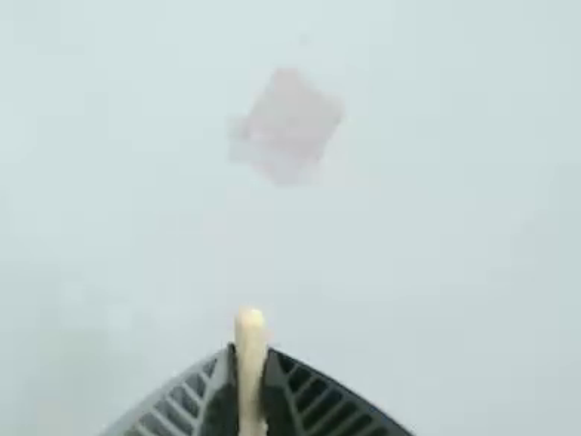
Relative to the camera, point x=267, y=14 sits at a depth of 384 millimeters.
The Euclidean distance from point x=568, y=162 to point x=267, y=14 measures 270 millimeters.
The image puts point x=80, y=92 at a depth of 366 millimeters.
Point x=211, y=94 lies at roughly 391 millimeters from the camera.
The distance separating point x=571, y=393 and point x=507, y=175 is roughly 277 millimeters.
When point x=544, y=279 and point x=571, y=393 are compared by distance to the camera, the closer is point x=544, y=279.
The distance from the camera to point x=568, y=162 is 515 millimeters.
